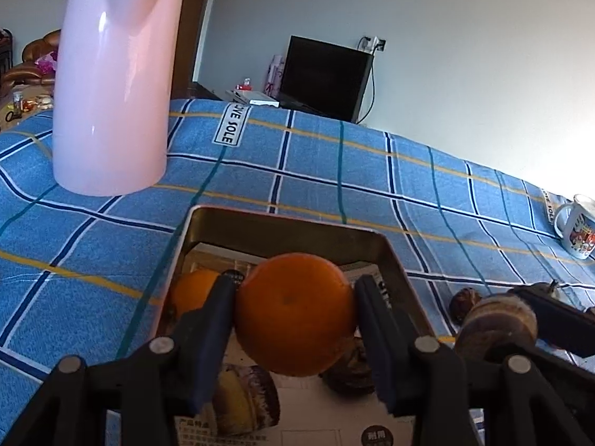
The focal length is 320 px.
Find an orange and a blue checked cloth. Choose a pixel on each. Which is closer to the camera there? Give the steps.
Orange: pixel (293, 308), depth: about 10.1 cm
Blue checked cloth: pixel (73, 268), depth: about 18.5 cm
Depths: 10.1 < 18.5
Closer to the camera: orange
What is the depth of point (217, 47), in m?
3.548
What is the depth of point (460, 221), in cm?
41.6
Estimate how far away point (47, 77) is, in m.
2.146
